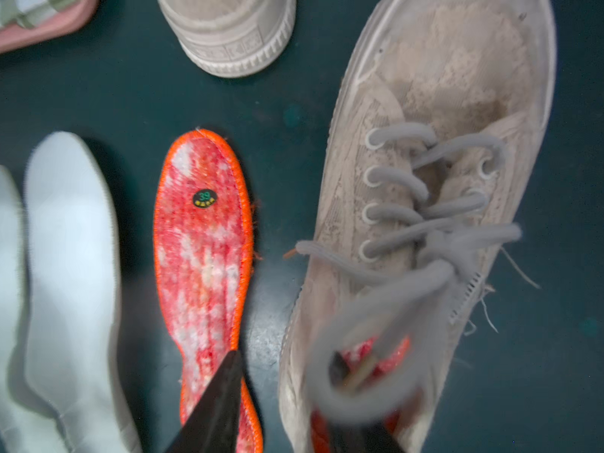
Question: I want a half-size crop that includes the insole at (203, 221). Which half do I discard, left or right?
1) right
2) left
Answer: 1

Question: I want a half-size crop that includes the part of the pink tray at (14, 36). Which half do I discard, right or left?
1) left
2) right
Answer: 2

Question: Seen from the wrist camera, if the gripper carried a box over to the insole at (203, 221), which way would the gripper move, left or right?
1) left
2) right
Answer: 1

